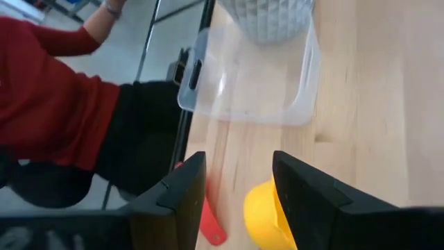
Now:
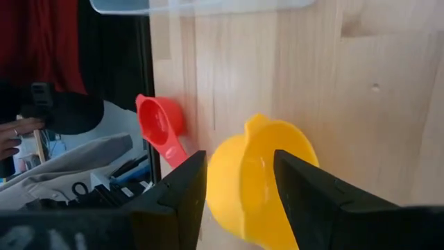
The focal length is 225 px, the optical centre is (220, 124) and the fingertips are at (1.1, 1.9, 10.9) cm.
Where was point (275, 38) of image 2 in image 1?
[280, 139]
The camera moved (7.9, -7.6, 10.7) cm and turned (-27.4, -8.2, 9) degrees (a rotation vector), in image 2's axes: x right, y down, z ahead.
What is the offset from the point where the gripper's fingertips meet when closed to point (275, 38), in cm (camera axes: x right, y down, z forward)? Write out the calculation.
Same point in image 1: (280, 139)
Lens distortion: small
Without the rotation = (280, 139) rotated by (27.4, 8.2, -9) degrees = (317, 9)
Parallax in x = 317 - 275 = 42 px
Pixels from centre = 317 - 220 = 97 px
Depth = (focal length * move right - pixels from centre * move ahead) / parallax = (225 * 7.9 - 97 * 10.7) / 42 = (1777.5 - 1037.9) / 42 = 739.6 / 42 = 17.6 cm
Right of the camera = (x - centre x) * depth / focal length = (275 - 220) * 17.6 / 225 = 4.3 cm
Down from the camera = (y - centre y) * depth / focal length = (38 - 124) * 17.6 / 225 = -6.7 cm
From the fingertips = (right, down, depth) - fingertips = (4.3, -6.7, 17.6) - (1.1, 1.9, 10.9) = (3.2, -8.6, 6.7) cm
Between the fingers? no
